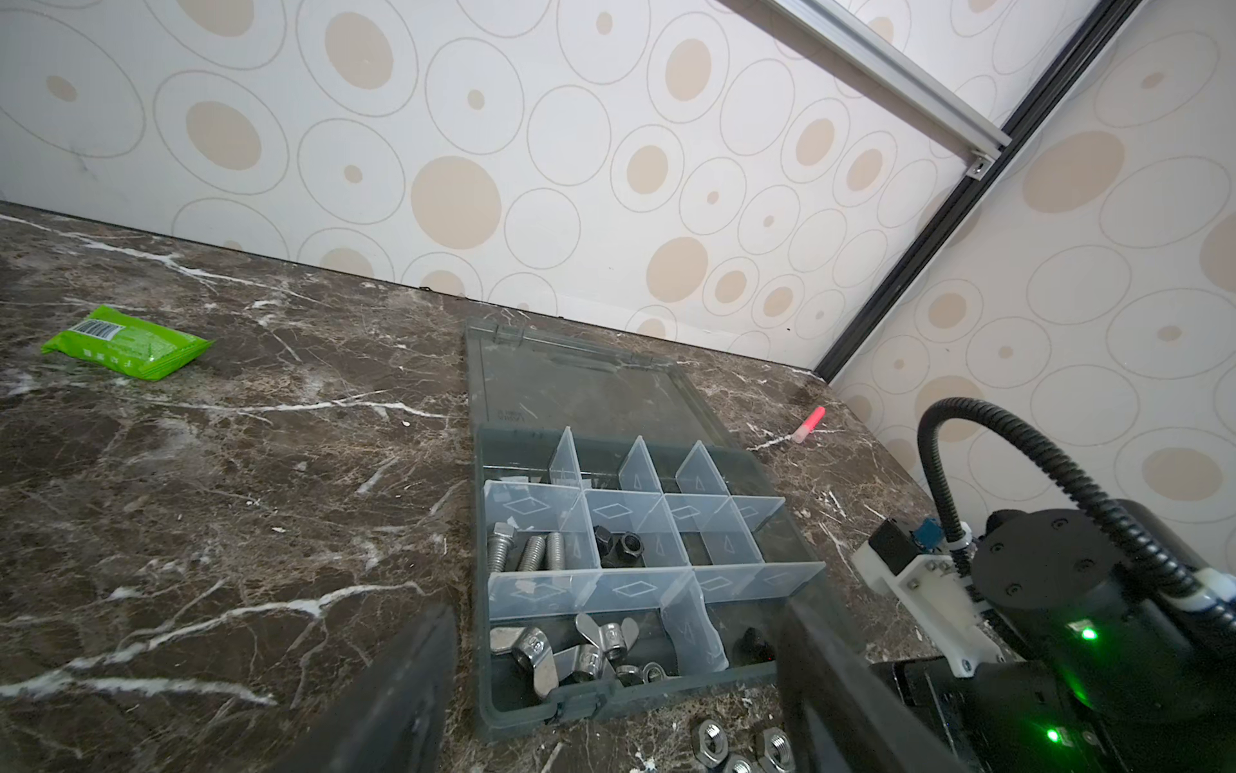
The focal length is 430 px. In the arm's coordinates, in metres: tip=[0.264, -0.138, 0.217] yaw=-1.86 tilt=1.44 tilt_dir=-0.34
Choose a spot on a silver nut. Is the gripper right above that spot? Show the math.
Silver nut: pixel (710, 744)
Spot straight below the gripper: below the picture
Gap right in the picture ≈ 0.159 m
Gap up in the picture ≈ 0.061 m
Picture right, in the arm's axes = (cos(yaw), sin(yaw)) = (cos(-1.86), sin(-1.86)) = (-0.285, -0.958)
Picture up, in the arm's axes = (-sin(yaw), cos(yaw)) = (0.958, -0.285)
Move = gap right * picture right + gap up * picture up = 0.159 * (-0.285, -0.958) + 0.061 * (0.958, -0.285) = (0.013, -0.170) m
New position = tip + move = (0.264, -0.138) + (0.013, -0.170) = (0.277, -0.308) m
Distance to move = sqrt(0.013^2 + (-0.170)^2) = 0.170 m
Lined up (within 0.02 m)? 0.170 >= 0.02, so no
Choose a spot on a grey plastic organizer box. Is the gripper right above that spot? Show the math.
Grey plastic organizer box: pixel (607, 446)
Spot straight below the gripper: below the picture
Gap right in the picture ≈ 0.068 m
Gap up in the picture ≈ 0.255 m
Picture right, in the arm's axes = (cos(yaw), sin(yaw)) = (cos(-1.86), sin(-1.86)) = (-0.285, -0.958)
Picture up, in the arm's axes = (-sin(yaw), cos(yaw)) = (0.958, -0.285)
Move = gap right * picture right + gap up * picture up = 0.068 * (-0.285, -0.958) + 0.255 * (0.958, -0.285) = (0.225, -0.138) m
New position = tip + move = (0.264, -0.138) + (0.225, -0.138) = (0.489, -0.276) m
Distance to move = sqrt(0.225^2 + (-0.138)^2) = 0.264 m
Lined up (within 0.02 m)? 0.264 >= 0.02, so no
